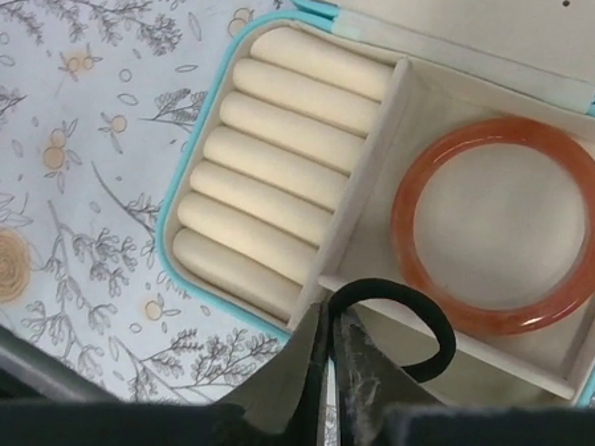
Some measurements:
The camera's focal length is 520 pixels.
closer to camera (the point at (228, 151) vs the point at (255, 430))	The point at (255, 430).
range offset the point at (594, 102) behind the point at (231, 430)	0.123 metres.
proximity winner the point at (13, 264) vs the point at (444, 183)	The point at (444, 183).
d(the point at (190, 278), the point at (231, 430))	0.165 metres.
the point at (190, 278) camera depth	0.194 metres.
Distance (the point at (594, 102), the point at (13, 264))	0.275 metres.
